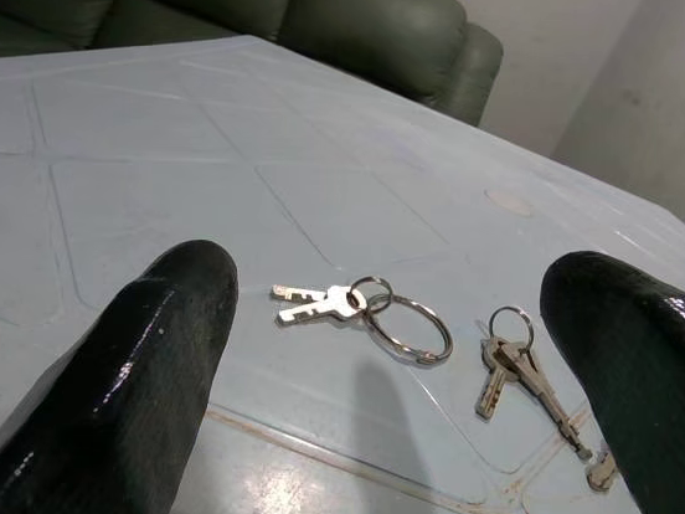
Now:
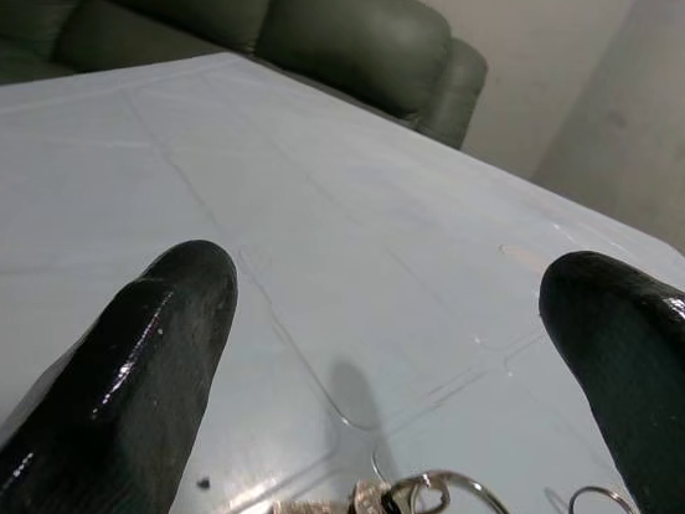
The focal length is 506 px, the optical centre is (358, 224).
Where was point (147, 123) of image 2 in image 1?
[184, 84]
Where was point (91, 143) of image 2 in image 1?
[142, 94]
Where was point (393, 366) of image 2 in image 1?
[372, 246]
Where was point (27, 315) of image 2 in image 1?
[112, 187]
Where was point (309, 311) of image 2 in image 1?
[310, 209]
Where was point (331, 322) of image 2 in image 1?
[327, 217]
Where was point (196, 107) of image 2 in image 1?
[224, 75]
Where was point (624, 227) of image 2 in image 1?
[622, 192]
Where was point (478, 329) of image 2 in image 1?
[449, 237]
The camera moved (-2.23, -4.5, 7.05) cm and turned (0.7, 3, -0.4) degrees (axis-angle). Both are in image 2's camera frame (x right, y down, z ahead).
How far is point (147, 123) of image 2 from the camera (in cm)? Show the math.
Same point in image 1: (184, 84)
Lens distortion: small
Corrected for the turn = (184, 84) rotated by (-0.7, -3, 0.4) degrees = (155, 87)
Disparity in y = 87 − 123 = -36 px
Pixels from centre = 87 − 224 = -137 px
Depth = (focal length × move down − pixels from centre × move ahead) / disparity = (506 × (-4.5) − (-137) × 7.05) / (-36) = (-2277 − (-965.85)) / (-36) = -1311.15 / (-36) = 36.4 cm
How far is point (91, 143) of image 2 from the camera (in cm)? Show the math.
Same point in image 1: (142, 94)
Lens distortion: small
Corrected for the turn = (142, 94) rotated by (-0.7, -3, 0.4) degrees = (112, 96)
Disparity in y = 96 − 143 = -47 px
Pixels from centre = 96 − 224 = -128 px
Depth = (focal length × move down − pixels from centre × move ahead) / disparity = (506 × (-4.5) − (-128) × 7.05) / (-47) = (-2277 − (-902.4)) / (-47) = -1374.6 / (-47) = 29.2 cm
